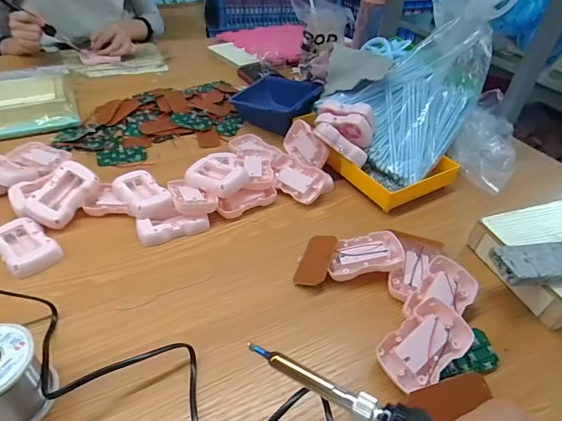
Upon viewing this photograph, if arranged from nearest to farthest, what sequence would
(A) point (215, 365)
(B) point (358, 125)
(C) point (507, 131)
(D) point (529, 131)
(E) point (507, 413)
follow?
(E) point (507, 413) → (A) point (215, 365) → (B) point (358, 125) → (C) point (507, 131) → (D) point (529, 131)

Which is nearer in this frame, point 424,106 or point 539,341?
point 539,341

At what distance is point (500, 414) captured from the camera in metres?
0.14

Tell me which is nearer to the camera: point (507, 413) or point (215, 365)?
point (507, 413)

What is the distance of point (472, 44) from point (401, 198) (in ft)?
1.05

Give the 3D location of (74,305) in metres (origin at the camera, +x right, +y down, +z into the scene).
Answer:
(-0.215, 0.099, 0.389)

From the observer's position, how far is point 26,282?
1.321ft

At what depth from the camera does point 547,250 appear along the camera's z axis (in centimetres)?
40.3

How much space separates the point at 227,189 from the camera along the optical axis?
484 mm

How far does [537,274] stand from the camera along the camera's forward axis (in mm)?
380

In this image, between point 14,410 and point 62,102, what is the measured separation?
20.33 inches

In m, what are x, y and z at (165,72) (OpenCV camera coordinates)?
(-0.271, -0.324, 0.871)

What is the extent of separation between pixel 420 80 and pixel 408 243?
28.8cm

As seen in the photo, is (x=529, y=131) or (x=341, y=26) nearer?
(x=341, y=26)

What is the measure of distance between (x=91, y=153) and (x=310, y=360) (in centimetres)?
46.9

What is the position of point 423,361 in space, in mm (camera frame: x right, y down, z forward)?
(127, 135, 335)

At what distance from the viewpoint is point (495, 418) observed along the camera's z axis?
13.7cm

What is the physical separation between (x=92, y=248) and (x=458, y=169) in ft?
1.69

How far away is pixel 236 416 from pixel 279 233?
0.23m

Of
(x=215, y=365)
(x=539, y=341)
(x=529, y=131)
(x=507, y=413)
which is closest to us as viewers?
(x=507, y=413)

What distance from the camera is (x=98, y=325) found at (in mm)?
376

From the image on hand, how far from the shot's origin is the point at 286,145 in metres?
0.61

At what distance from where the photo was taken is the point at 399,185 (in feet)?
1.80
